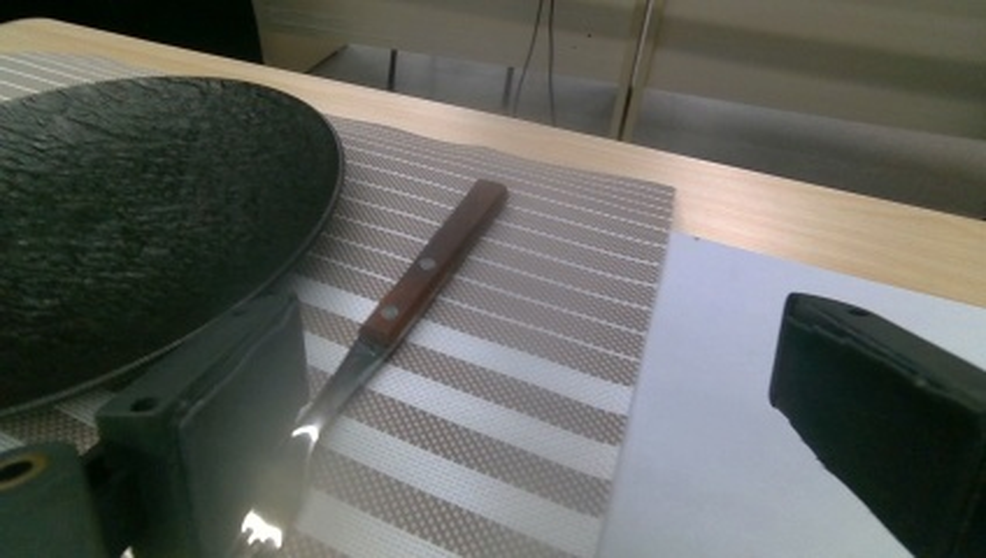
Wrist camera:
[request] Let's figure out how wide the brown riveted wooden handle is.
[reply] 0.6 in
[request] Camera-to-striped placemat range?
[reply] 5.9 in
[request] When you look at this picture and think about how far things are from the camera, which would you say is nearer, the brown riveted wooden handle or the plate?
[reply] the brown riveted wooden handle
